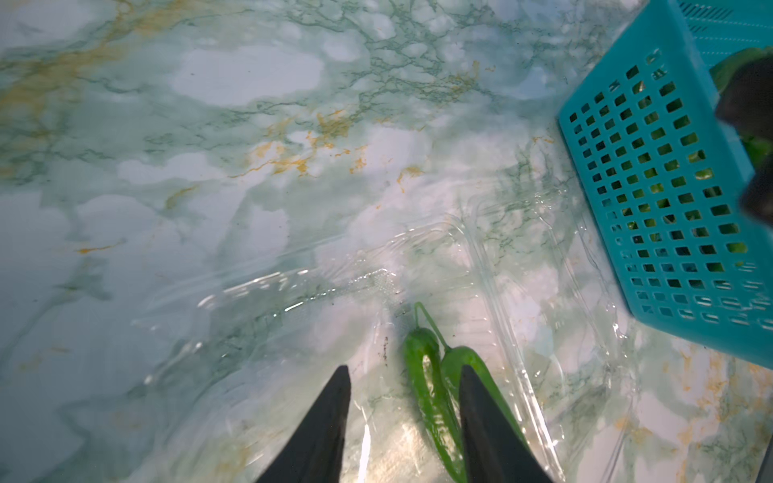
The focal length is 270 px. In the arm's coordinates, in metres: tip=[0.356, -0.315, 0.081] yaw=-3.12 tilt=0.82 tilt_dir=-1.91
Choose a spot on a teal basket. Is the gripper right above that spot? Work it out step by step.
Teal basket: pixel (664, 166)
Where the gripper would land: (358, 353)
Error right in the picture ≈ 0.181 m
Error up in the picture ≈ 0.106 m
Picture right, in the arm's axes = (cos(yaw), sin(yaw)) = (cos(-3.12), sin(-3.12)) = (-1.000, -0.022)
Picture up, in the arm's axes = (-sin(yaw), cos(yaw)) = (0.022, -1.000)
Move = error right * picture right + error up * picture up = 0.181 * (-1.000, -0.022) + 0.106 * (0.022, -1.000) = (-0.179, -0.110) m
New position = tip + move = (0.356, -0.315) + (-0.179, -0.110) = (0.177, -0.425) m
Length of the move = sqrt((-0.179)^2 + (-0.110)^2) = 0.210 m
Lined up (within 0.02 m)? 0.210 >= 0.02, so no
